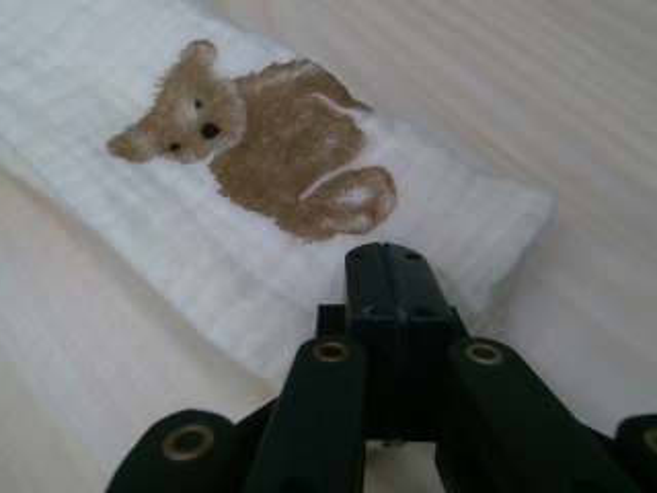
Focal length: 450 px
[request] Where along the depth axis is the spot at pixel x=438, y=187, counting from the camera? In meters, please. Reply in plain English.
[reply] The spot at pixel x=438, y=187 is at a depth of 0.104 m.
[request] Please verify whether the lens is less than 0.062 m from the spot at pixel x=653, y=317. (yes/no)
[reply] no
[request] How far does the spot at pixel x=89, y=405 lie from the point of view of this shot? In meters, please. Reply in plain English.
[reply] The spot at pixel x=89, y=405 lies at roughly 0.114 m from the camera.
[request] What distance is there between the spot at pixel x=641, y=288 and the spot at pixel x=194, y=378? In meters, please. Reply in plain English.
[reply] The distance from the spot at pixel x=641, y=288 to the spot at pixel x=194, y=378 is 0.118 m.
